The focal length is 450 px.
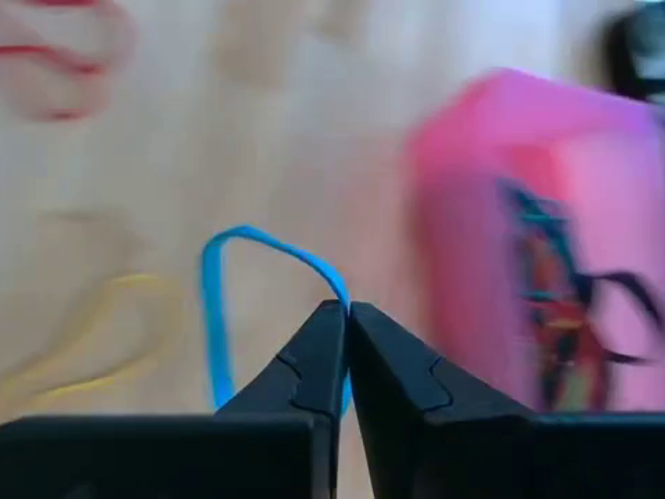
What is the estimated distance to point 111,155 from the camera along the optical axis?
19.0 centimetres

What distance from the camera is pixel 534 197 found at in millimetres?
316

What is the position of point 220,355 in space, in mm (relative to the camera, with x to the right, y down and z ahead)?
(-51, 48, 205)

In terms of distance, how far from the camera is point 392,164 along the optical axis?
0.276 meters

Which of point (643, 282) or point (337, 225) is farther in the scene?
point (643, 282)

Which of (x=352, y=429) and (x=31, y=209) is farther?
(x=352, y=429)

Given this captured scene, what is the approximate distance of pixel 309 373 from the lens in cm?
7.0

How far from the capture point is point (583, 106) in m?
0.295

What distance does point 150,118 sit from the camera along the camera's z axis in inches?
7.92

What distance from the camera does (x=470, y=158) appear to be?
0.241m

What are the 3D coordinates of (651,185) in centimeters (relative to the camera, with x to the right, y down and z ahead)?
(22.9, -4.6, 33.2)

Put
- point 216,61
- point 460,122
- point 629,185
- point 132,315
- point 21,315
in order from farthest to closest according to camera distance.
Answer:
1. point 629,185
2. point 460,122
3. point 216,61
4. point 132,315
5. point 21,315

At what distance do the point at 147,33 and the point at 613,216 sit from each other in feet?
1.119

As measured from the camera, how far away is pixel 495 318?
229 mm

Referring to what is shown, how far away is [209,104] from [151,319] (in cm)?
10.6

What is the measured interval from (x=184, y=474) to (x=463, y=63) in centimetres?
34.3

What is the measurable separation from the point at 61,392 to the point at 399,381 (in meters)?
0.156

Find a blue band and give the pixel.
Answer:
[233, 312]
